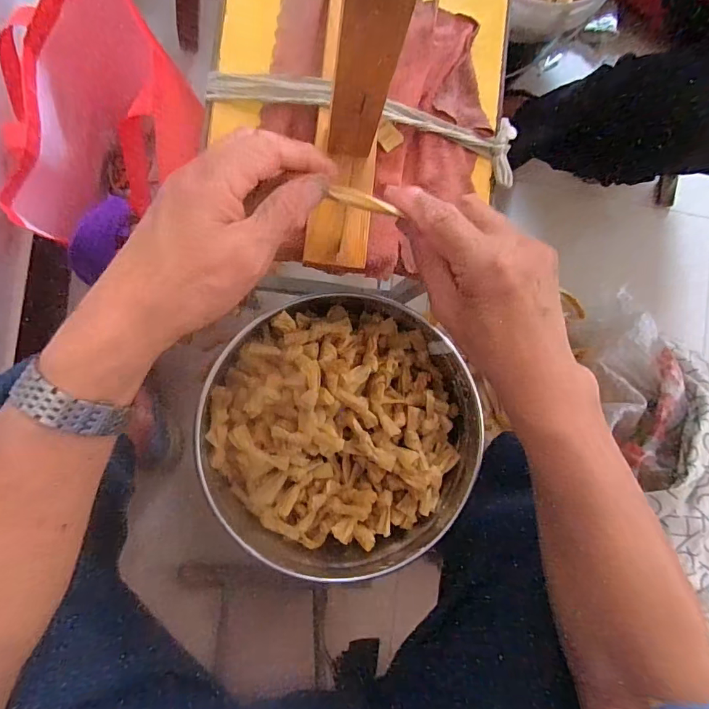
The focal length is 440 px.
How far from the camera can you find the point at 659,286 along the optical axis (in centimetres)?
93.1

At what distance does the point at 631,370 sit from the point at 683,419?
0.09 metres

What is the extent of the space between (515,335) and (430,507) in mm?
309

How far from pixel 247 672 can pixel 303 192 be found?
711 millimetres

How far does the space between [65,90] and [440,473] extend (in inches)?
23.68

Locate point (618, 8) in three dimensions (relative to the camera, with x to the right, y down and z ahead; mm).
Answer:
(512, -670, 860)

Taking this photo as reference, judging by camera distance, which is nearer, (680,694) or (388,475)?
(680,694)

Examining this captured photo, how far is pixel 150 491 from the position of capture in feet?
2.23

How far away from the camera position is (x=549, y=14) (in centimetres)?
60.1

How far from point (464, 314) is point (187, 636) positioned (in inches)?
26.54

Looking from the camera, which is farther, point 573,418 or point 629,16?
point 629,16

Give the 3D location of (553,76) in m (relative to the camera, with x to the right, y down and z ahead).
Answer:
(0.386, -0.539, 0.860)

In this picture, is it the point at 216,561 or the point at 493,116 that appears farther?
the point at 216,561

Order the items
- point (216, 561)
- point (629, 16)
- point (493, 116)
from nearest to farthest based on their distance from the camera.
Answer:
1. point (493, 116)
2. point (216, 561)
3. point (629, 16)

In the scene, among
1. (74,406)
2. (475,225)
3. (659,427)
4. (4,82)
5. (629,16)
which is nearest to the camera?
(74,406)

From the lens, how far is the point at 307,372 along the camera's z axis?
0.43 m

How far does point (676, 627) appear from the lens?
26.1 cm

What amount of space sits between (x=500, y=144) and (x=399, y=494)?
37.1 centimetres

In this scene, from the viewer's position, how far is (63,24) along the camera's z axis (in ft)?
1.55

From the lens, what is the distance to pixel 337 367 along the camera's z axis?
448 mm

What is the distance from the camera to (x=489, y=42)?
0.38 meters

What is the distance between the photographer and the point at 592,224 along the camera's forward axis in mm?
1023

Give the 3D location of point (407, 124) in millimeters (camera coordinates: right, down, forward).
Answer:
(42, -179, 346)
